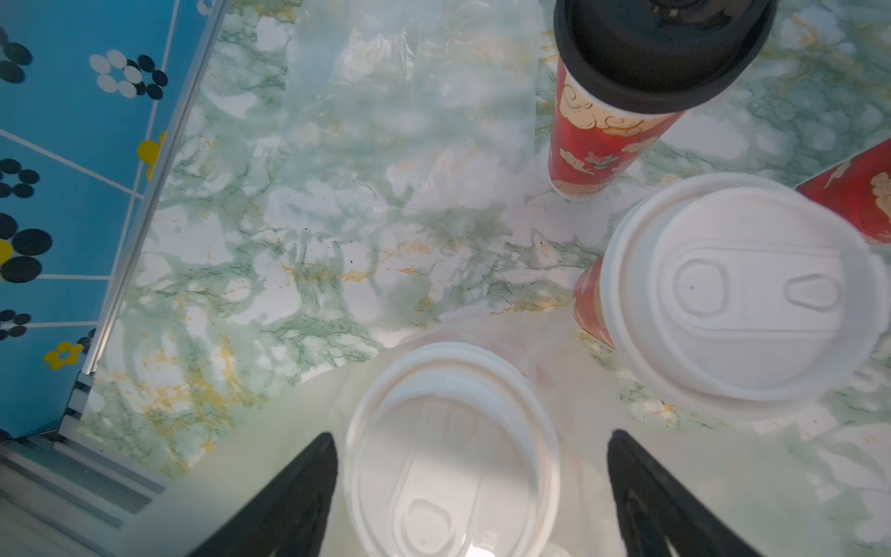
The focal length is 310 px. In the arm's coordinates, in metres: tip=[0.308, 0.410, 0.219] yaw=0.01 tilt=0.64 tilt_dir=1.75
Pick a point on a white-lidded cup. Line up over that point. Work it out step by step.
White-lidded cup: pixel (448, 487)
Spot straight below the gripper: (471, 429)
Error right in the image ≈ -0.008 m
Error up in the image ≈ -0.020 m
Image right, in the arm's axes = (cos(yaw), sin(yaw)) = (cos(0.01), sin(0.01)) = (1.000, 0.010)
Image up, in the arm's axes = (-sin(yaw), cos(yaw)) = (-0.010, 1.000)
Move = error right * image right + error up * image up = -0.008 * (1.000, 0.010) + (-0.020) * (-0.010, 1.000) = (-0.008, -0.020) m
Goal = tip + move = (0.308, 0.410) + (-0.008, -0.020) = (0.300, 0.390) m
Distance to move = sqrt((-0.008)^2 + (-0.020)^2) = 0.022 m
Lined up before moving (within 0.02 m)? 0.022 >= 0.02, so no
